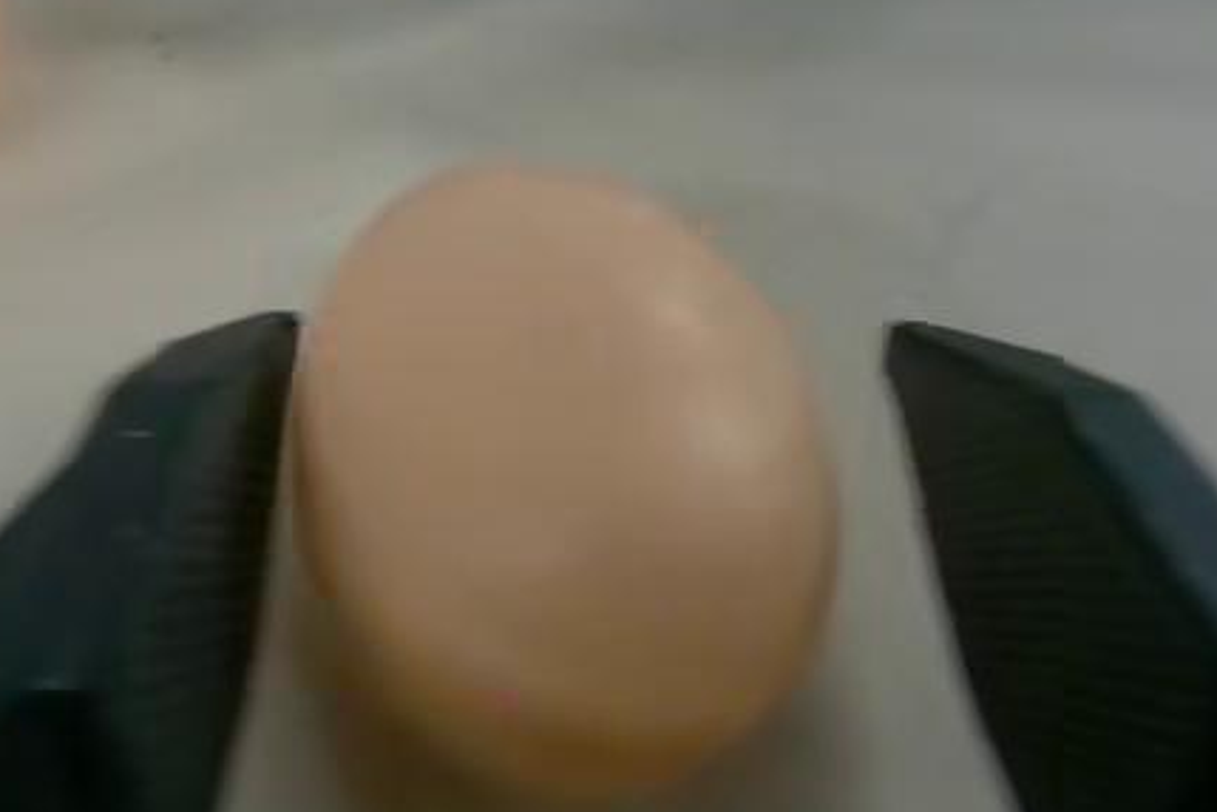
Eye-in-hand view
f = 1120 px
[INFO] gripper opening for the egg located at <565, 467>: 1.6 inches
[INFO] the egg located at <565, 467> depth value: 3.0 inches
